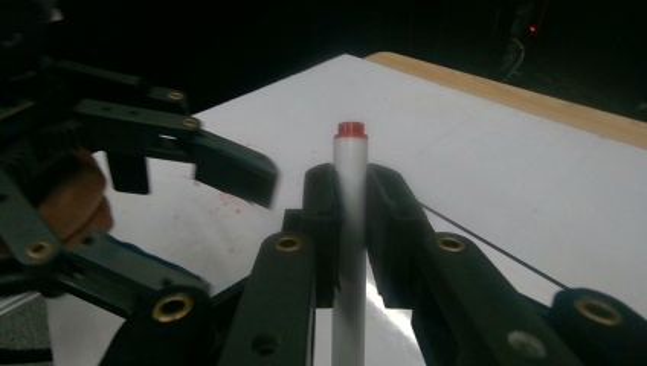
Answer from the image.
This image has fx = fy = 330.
Q1. Measure the straight-line distance from point <61, 133> to the marker seen at <350, 199>. Answer in meters.
A1. 0.122 meters.

